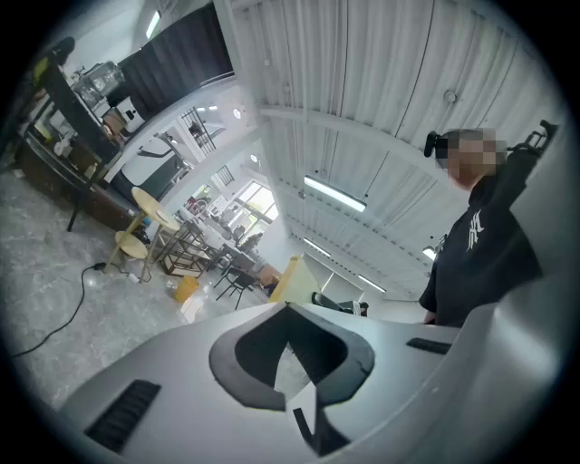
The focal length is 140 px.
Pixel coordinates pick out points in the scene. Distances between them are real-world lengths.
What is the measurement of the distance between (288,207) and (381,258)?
10.206ft

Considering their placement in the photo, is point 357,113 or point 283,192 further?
point 283,192

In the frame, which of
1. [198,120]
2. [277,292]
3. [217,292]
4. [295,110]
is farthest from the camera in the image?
[198,120]

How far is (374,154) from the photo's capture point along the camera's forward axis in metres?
1.437

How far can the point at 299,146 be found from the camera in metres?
2.104

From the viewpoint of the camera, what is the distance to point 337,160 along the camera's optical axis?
1890 millimetres

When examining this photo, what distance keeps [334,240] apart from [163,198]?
13.917ft

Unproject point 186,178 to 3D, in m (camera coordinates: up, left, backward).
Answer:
(0.739, 1.441, -1.569)

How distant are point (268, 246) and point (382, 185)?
4.458 metres

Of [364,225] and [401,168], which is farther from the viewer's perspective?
[364,225]

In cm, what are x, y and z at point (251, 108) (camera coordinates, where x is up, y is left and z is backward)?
(188.6, 58.5, -162.2)

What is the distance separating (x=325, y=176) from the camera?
232.1cm

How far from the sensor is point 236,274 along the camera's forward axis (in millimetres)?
2116

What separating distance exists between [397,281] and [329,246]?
8.176ft

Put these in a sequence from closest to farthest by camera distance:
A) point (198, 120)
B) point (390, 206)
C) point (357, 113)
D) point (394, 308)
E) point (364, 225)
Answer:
point (357, 113) < point (390, 206) < point (364, 225) < point (394, 308) < point (198, 120)

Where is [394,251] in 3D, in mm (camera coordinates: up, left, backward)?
(-407, -2172, -2425)

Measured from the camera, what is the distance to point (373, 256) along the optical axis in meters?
3.357

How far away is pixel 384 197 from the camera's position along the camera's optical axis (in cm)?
183.2

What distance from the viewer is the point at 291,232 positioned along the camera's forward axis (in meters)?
5.200

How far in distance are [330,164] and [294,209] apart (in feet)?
7.596

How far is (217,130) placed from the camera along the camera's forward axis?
6.223 meters

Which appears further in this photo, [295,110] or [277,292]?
[295,110]

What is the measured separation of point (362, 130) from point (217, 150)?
1.960 m
